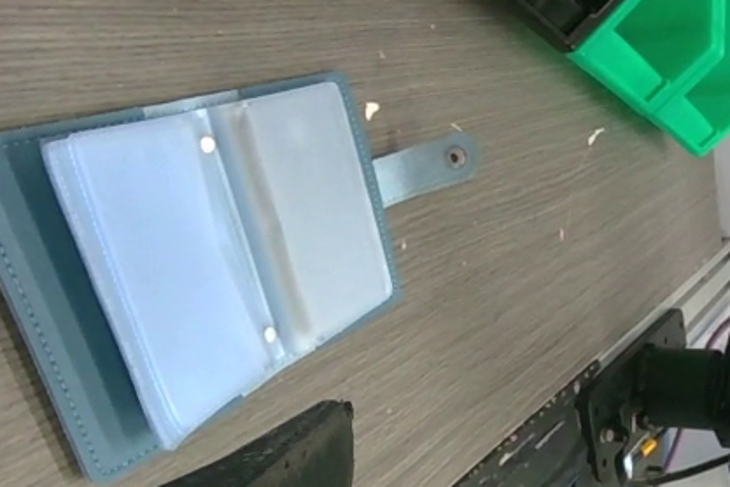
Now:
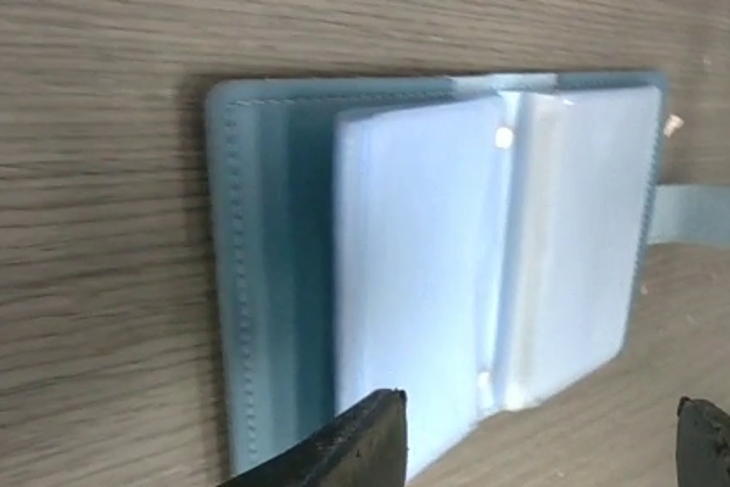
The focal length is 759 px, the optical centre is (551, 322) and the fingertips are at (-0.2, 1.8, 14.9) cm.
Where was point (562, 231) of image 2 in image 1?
[291, 210]
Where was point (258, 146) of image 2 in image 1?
out of view
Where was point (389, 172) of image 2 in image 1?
[103, 181]
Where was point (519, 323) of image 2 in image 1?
[282, 287]
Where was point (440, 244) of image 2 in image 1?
[176, 232]
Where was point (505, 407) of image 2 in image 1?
[297, 357]
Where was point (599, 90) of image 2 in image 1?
[276, 93]
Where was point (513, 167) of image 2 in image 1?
[225, 166]
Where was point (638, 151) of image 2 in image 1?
[339, 134]
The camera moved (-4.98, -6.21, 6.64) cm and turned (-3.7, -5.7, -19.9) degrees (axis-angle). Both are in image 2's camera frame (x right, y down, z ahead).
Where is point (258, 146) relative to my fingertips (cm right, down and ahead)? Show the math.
Match in image 1: out of view, so can't triangulate
Depth ≈ 14.3 cm
Right of the camera = (x − centre x) × depth / focal length = (258 − 551) × 14.3 / 759 = -5.5 cm
Down from the camera = (y − centre y) × depth / focal length = (146 − 322) × 14.3 / 759 = -3.3 cm
Offset = (right, down, depth) − fingertips = (-5.5, -3.3, 14.3) − (-0.2, 1.8, 14.9) = (-5.3, -5.1, -0.6) cm
Would the fingertips close on that exact spot? no
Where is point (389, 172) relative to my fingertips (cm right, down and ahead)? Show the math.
Match in image 1: (103, 181)
Lens distortion: small
With the camera's turn undone = (103, 181) rotated by (3.7, 5.7, 19.9) degrees = (270, 10)
Disparity in y = 10 − 172 = -162 px
Pixels from centre = 10 − 322 = -312 px
Depth = (focal length × move down − pixels from centre × move ahead) / disparity = (759 × (-6.21) − (-312) × 6.64) / (-162) = (-4713.39 − (-2071.68)) / (-162) = -2641.71 / (-162) = 16.3 cm
Right of the camera = (x − centre x) × depth / focal length = (389 − 551) × 16.3 / 759 = -3.5 cm
Down from the camera = (y − centre y) × depth / focal length = (172 − 322) × 16.3 / 759 = -3.2 cm
Offset = (right, down, depth) − fingertips = (-3.5, -3.2, 16.3) − (-0.2, 1.8, 14.9) = (-3.3, -5.0, 1.4) cm
Would the fingertips close on that exact spot? no
